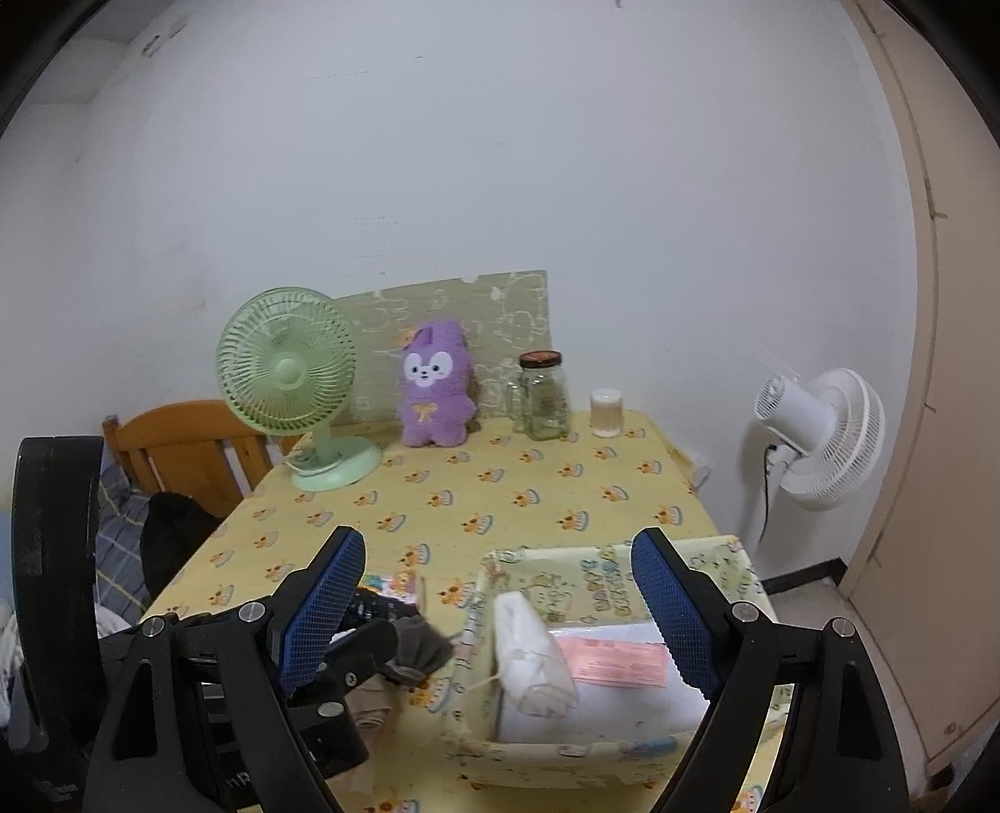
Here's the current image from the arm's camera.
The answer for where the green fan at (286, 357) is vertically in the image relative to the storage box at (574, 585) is up.
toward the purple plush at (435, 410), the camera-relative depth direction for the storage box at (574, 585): farther
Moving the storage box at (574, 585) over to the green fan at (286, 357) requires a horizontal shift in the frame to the left.
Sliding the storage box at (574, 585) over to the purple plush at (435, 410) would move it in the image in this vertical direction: up.
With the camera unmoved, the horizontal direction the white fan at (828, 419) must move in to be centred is left.
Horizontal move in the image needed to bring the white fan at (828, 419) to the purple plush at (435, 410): left.
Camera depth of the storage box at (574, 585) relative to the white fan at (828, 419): closer.
